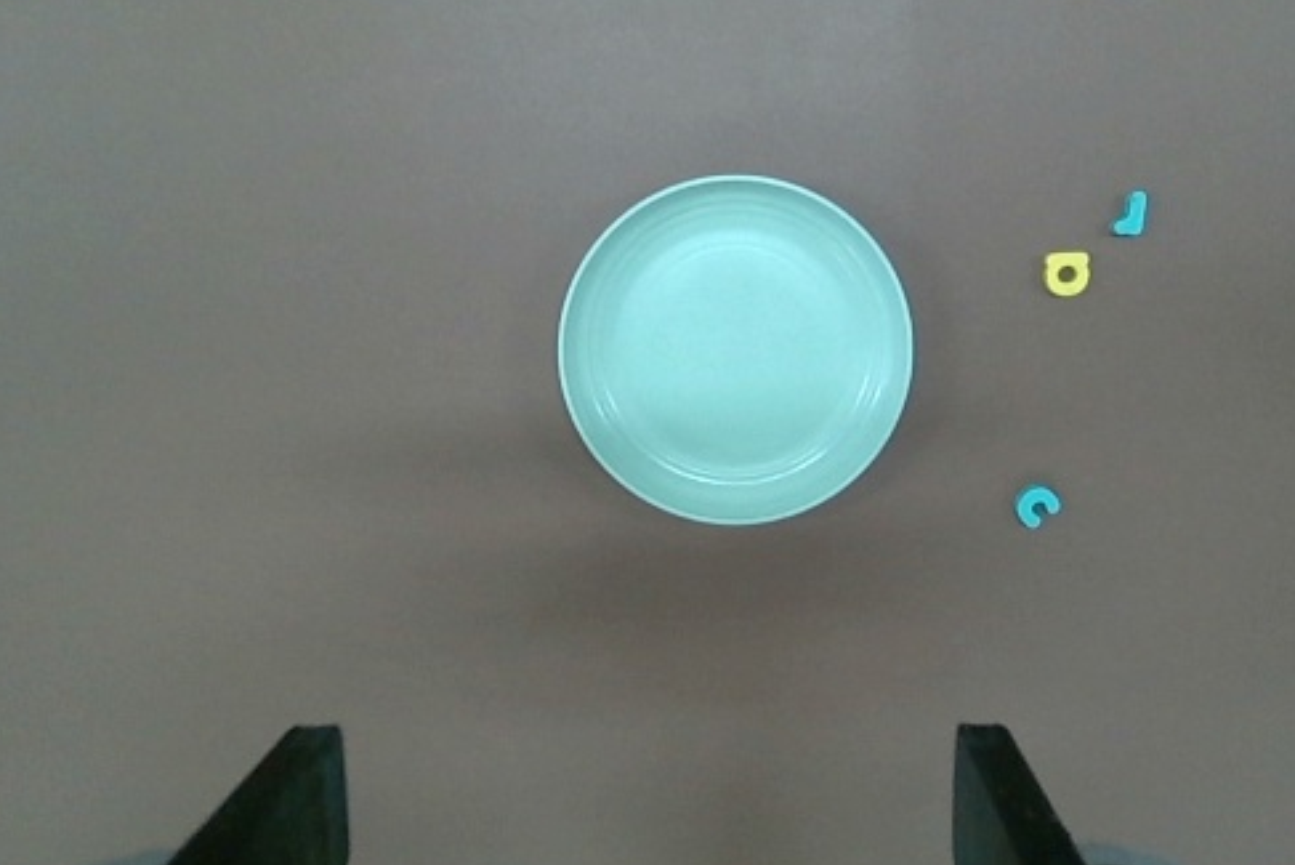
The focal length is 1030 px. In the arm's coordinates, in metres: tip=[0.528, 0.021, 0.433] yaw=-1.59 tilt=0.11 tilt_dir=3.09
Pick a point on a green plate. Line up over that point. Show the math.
Green plate: pixel (737, 320)
Spot straight below the gripper: (703, 317)
Offset right in the image ~ 0.019 m
Offset up in the image ~ -0.002 m
Image right, in the arm's axes = (cos(yaw), sin(yaw)) = (cos(-1.59), sin(-1.59)) = (-0.019, -1.000)
Image up, in the arm's axes = (-sin(yaw), cos(yaw)) = (1.000, -0.019)
Move = offset right * image right + offset up * image up = 0.019 * (-0.019, -1.000) + (-0.002) * (1.000, -0.019) = (-0.002, -0.019) m
Goal = tip + move = (0.528, 0.021) + (-0.002, -0.019) = (0.526, 0.002) m
Length of the move = sqrt((-0.002)**2 + (-0.019)**2) = 0.019 m
Lined up before the move (within 0.02 m)? 0.019 < 0.02, so yes
